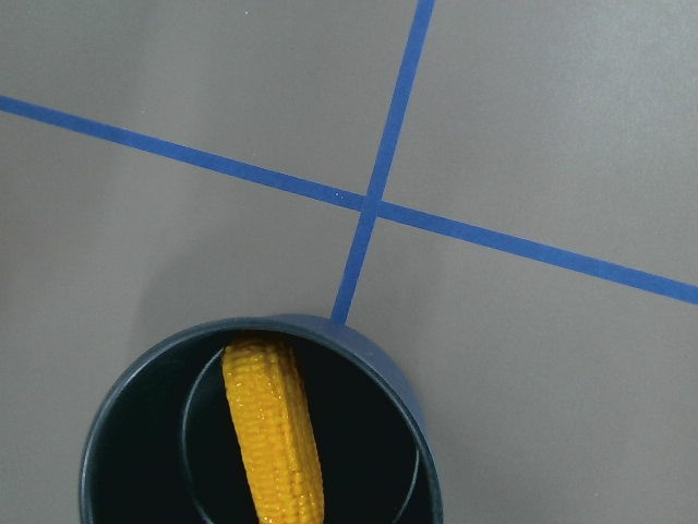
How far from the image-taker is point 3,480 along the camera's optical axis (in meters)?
0.343

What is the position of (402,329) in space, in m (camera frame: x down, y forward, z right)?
(0.042, 0.307, 0.033)

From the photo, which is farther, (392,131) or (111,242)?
(111,242)

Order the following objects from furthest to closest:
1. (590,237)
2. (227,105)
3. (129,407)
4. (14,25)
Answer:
(14,25) → (227,105) → (590,237) → (129,407)

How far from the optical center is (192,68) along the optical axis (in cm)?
32.7

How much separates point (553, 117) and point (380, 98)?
0.103 metres

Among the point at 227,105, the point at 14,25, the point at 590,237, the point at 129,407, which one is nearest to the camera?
the point at 129,407

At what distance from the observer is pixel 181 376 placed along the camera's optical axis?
0.307 metres

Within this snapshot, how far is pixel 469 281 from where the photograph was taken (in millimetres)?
302

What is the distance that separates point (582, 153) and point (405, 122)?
105 mm

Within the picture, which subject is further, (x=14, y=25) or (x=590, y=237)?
(x=14, y=25)

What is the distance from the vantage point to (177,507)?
0.305 m

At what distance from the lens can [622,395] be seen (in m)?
0.290

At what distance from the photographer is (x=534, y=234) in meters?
0.297

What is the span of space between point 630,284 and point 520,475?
12.9cm

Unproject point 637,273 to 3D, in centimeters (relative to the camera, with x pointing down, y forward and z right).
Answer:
(0.8, 28.9, 16.6)

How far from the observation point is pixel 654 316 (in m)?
0.287

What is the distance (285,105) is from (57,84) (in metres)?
0.160

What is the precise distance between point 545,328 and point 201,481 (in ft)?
0.762

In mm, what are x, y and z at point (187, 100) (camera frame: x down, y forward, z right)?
(-104, 327, -106)

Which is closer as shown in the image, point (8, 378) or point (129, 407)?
point (129, 407)

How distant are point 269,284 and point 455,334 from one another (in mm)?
119

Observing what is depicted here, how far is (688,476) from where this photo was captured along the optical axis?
28.4cm
